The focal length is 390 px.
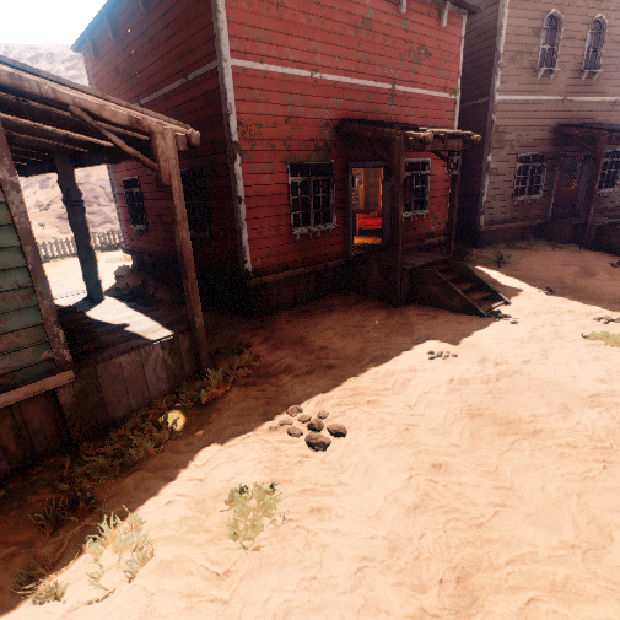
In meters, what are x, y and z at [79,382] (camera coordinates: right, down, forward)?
(-2.84, 0.91, 4.71)

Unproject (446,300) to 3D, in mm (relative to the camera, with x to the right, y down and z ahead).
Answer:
(3033, -180, 8902)

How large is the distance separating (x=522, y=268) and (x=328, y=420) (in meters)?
9.01

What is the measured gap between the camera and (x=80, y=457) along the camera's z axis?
458 cm

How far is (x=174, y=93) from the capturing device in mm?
8944

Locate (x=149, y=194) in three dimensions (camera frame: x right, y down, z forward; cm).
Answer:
(-464, -326, 1147)

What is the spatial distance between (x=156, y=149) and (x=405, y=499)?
492 centimetres

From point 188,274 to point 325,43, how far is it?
641 cm

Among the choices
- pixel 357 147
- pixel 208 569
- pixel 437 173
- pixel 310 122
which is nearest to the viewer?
pixel 208 569

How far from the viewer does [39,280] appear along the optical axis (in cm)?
425

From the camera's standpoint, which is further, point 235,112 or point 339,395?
point 235,112

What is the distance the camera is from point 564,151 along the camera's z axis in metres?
15.0

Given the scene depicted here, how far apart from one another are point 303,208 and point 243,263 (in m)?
10.7

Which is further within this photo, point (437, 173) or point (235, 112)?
point (437, 173)

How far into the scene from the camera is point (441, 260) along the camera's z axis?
398 inches

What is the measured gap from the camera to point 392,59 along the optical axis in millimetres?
10265

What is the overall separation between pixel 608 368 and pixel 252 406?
527 cm

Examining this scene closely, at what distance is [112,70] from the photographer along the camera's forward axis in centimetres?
1124

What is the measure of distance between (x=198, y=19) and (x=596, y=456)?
927 centimetres

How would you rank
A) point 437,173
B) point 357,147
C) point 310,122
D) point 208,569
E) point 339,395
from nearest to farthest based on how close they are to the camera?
point 208,569 < point 339,395 < point 310,122 < point 357,147 < point 437,173

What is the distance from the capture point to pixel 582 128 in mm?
13831

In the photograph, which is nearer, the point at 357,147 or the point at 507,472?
the point at 507,472

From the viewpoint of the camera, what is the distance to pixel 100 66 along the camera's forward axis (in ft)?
38.8
